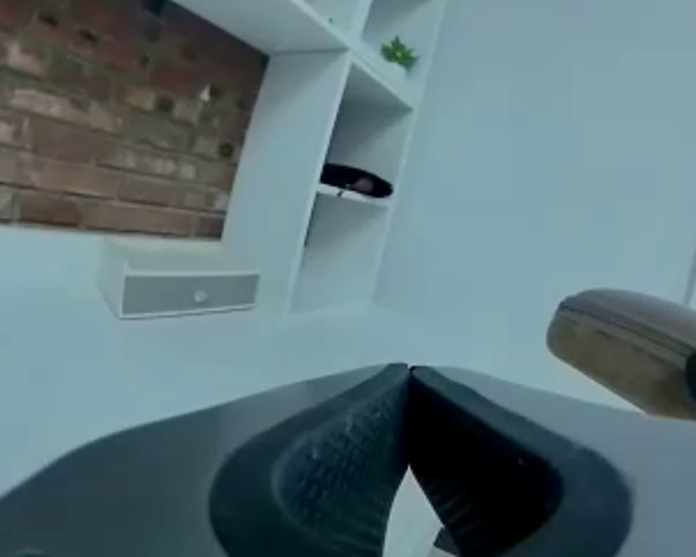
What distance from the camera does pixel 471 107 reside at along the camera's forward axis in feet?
2.428

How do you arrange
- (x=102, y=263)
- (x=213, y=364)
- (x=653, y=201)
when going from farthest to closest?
(x=653, y=201) → (x=102, y=263) → (x=213, y=364)

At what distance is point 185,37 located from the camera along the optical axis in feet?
1.886

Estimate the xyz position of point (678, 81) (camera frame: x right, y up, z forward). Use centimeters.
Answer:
(78.9, 43.6, 51.5)

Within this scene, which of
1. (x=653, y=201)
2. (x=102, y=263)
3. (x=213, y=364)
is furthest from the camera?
(x=653, y=201)

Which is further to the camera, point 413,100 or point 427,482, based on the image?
point 413,100

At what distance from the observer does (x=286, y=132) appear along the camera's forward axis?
61.6cm

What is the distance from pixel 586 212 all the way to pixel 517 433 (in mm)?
798

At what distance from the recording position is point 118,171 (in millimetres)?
599

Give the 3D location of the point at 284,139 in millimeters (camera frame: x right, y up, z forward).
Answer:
(-126, 258, 621)

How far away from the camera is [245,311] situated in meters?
0.654

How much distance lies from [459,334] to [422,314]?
4.01 inches

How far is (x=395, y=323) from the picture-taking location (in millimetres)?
790

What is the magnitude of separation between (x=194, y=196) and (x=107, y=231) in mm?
203

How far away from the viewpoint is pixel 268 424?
3.03 inches

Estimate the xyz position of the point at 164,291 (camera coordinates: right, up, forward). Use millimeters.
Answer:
(-279, -27, 523)

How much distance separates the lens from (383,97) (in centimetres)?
71.8

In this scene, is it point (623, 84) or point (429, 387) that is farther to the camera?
point (623, 84)

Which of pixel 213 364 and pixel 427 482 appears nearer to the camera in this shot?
pixel 427 482

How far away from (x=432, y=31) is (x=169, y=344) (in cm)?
86.6

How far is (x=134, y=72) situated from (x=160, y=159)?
7.08 inches

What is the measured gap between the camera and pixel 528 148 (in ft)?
2.294

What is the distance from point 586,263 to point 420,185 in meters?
0.437
